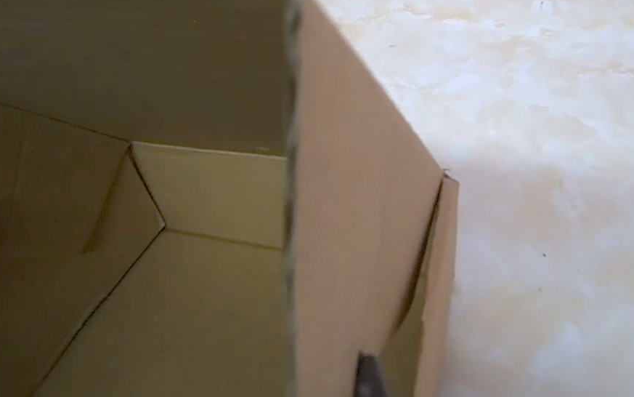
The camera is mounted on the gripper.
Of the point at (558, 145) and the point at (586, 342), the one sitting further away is the point at (558, 145).
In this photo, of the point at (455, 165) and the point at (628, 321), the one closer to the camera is the point at (628, 321).
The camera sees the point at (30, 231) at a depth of 19.2 cm.
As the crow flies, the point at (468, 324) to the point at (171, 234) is 14.6 cm.
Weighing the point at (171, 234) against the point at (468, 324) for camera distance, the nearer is the point at (468, 324).
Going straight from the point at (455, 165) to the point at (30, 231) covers 18.2 cm.
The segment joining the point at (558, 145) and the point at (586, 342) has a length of 8.9 cm.
